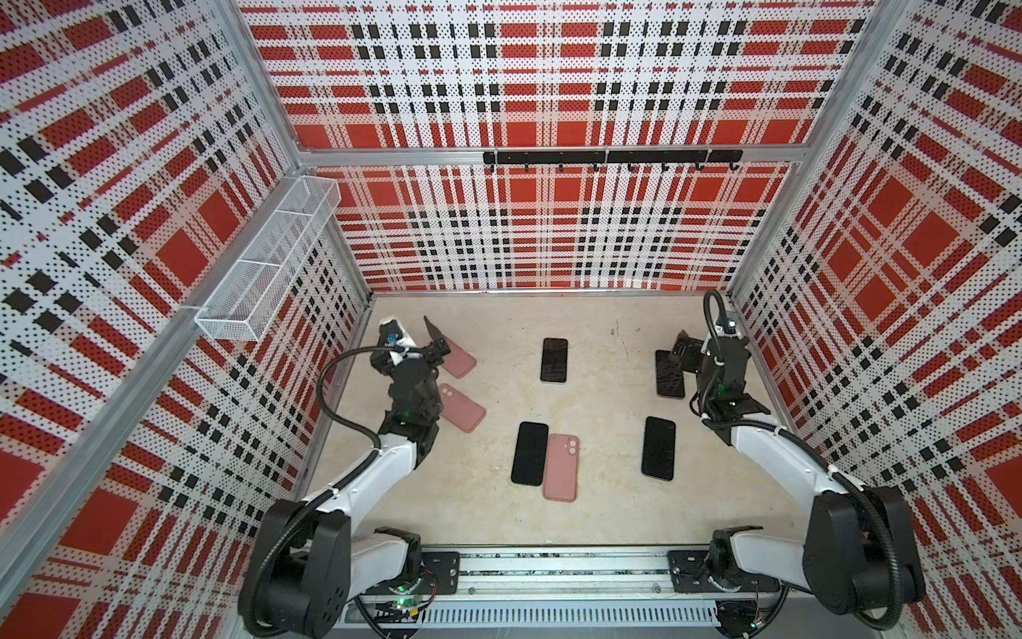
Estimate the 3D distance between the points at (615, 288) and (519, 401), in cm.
52.6
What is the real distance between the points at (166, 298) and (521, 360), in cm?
72.2
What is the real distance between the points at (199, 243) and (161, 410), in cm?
27.9
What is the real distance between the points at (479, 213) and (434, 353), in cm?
49.0
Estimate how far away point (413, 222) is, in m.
1.080
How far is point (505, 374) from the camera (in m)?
1.046
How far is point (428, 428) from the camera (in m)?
0.646
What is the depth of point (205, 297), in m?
0.640
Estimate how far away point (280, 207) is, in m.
0.807
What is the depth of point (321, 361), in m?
1.036
